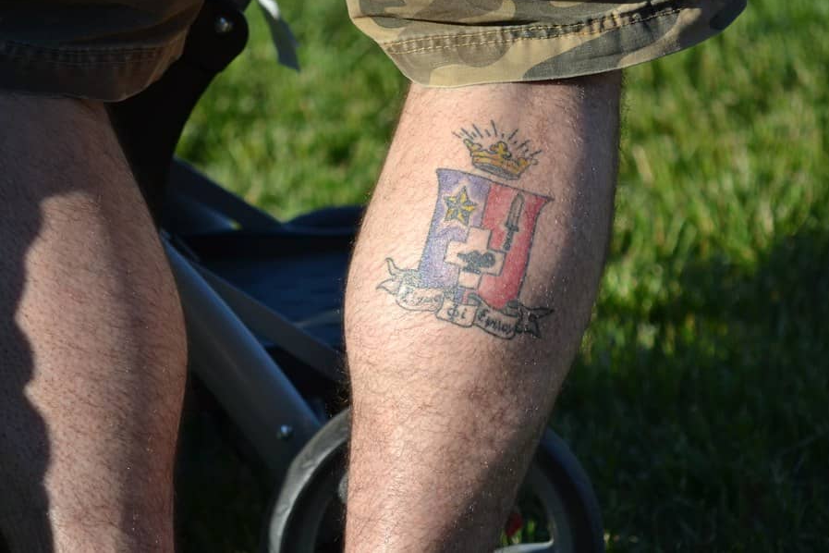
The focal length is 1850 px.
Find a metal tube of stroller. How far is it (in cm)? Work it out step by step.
Pixel: (240, 372)
Edges: (163, 239), (293, 456)
Span in the image = sqrt((293 - 163)**2 + (456 - 239)**2) = 253 px
Physical span ~ 15.0 cm
Distance = focal length * physical span / span in the image = 1850 * 15.0 / 253 = 109.7 cm
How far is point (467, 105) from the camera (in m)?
0.893
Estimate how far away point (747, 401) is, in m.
1.278
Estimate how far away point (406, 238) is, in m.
0.892
